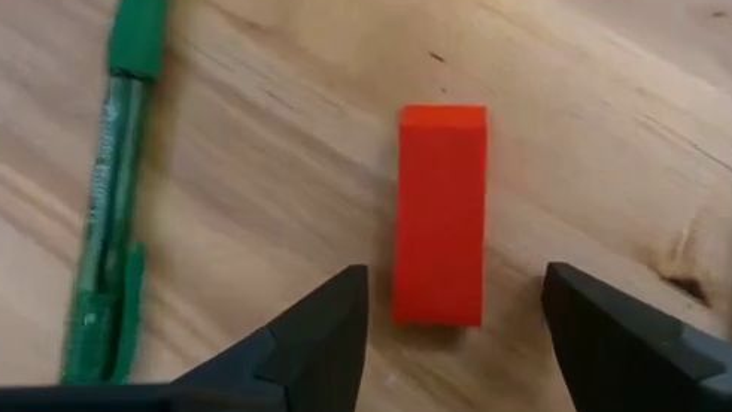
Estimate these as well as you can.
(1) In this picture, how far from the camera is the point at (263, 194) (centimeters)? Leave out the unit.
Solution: 12.3
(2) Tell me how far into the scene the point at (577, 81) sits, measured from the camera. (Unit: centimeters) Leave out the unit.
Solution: 11.1
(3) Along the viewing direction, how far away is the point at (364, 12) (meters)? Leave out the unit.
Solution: 0.121
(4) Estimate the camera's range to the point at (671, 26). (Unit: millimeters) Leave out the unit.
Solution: 108
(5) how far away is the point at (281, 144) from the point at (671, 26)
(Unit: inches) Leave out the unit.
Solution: 3.9
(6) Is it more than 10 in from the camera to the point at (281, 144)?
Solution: no
